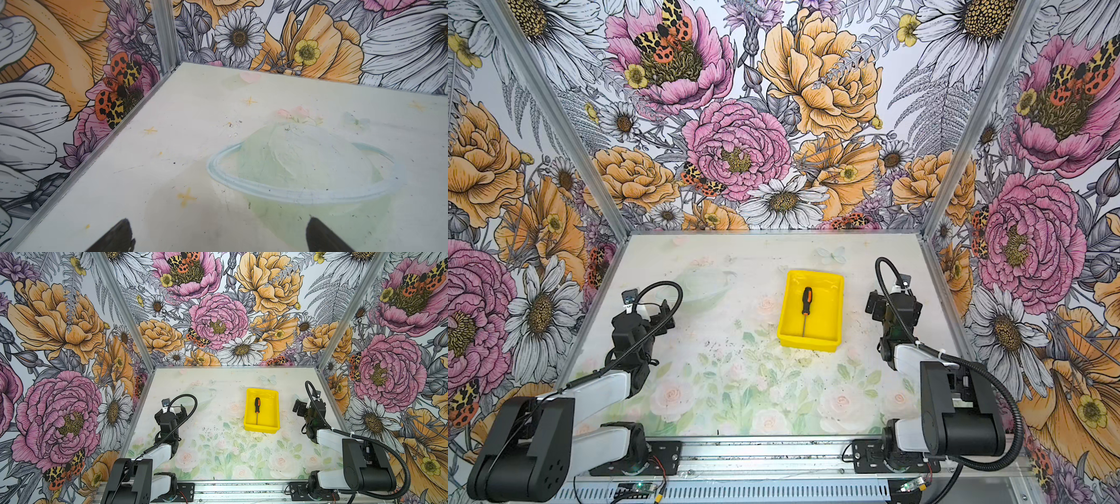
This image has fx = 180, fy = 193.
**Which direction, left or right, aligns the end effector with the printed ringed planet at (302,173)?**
right

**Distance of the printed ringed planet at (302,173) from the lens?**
251 millimeters

